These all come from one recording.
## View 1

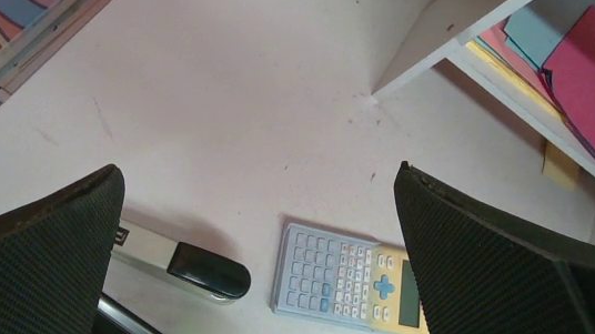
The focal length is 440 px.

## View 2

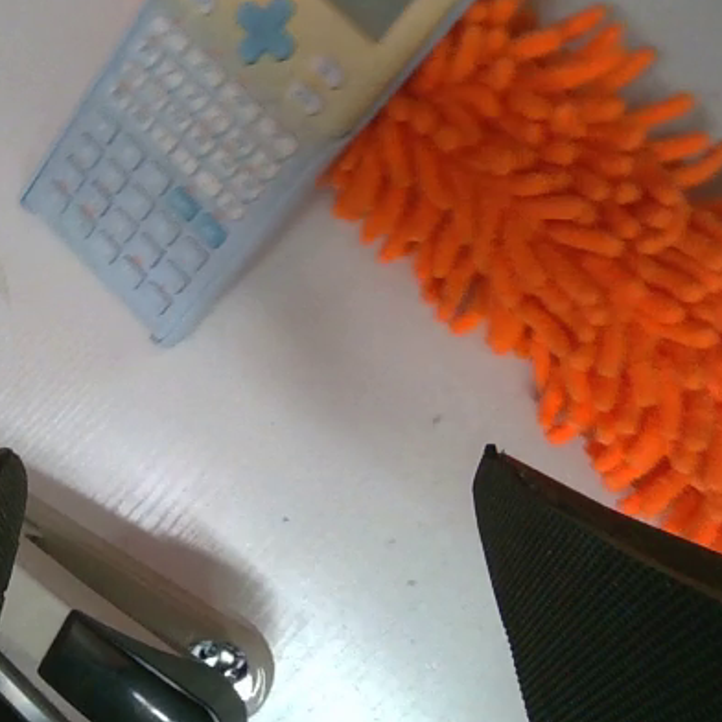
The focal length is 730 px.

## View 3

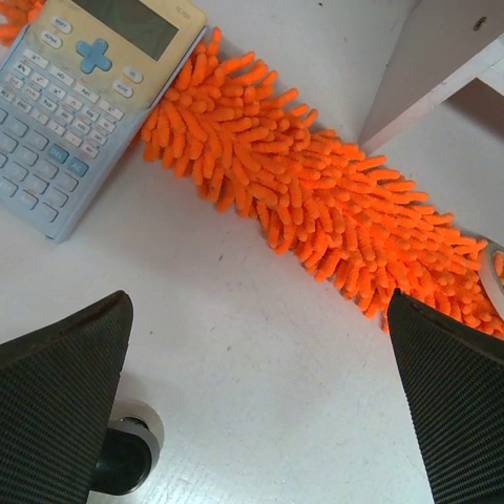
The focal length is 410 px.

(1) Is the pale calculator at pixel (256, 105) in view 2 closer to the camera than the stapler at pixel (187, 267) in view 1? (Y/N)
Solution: Y
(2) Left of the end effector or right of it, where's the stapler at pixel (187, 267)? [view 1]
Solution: left
